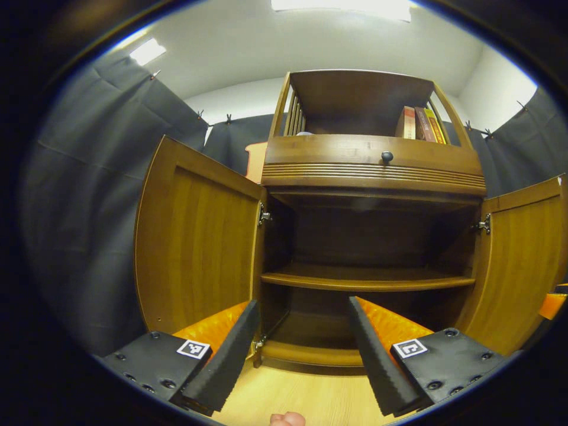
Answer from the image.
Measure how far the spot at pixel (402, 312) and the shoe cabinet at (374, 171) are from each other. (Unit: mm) 700 millimeters
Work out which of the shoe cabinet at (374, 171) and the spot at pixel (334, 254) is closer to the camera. the shoe cabinet at (374, 171)
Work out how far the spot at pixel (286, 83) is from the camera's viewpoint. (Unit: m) 0.573 meters
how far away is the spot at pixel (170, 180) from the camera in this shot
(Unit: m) 0.196 meters
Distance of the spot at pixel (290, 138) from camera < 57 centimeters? yes
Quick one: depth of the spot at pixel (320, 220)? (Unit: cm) 69.6 centimeters
